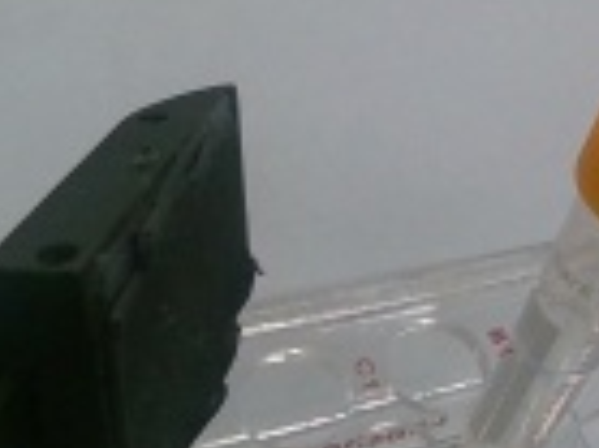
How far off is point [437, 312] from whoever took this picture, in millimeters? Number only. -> 158
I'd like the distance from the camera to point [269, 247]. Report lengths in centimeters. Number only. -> 25.5
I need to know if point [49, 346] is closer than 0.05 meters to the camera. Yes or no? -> no
